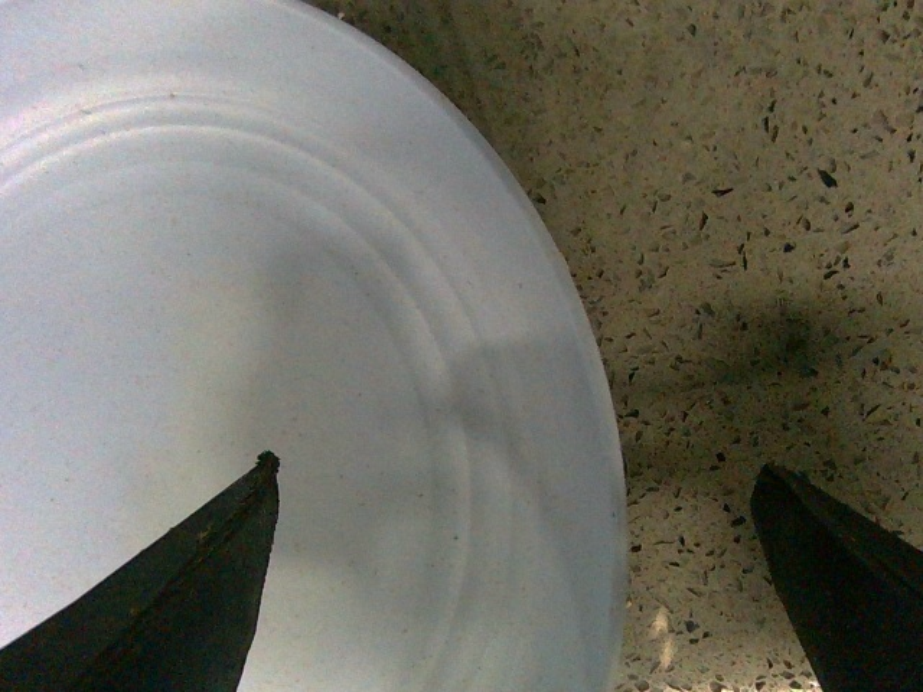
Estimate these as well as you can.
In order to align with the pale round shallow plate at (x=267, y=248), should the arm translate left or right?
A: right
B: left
B
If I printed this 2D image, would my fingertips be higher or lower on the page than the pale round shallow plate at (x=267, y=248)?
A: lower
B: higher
A
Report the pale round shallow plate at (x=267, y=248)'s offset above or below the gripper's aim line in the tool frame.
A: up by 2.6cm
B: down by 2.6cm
A
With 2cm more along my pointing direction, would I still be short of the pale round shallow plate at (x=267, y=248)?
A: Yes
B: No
A
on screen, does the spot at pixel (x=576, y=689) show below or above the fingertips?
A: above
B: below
B
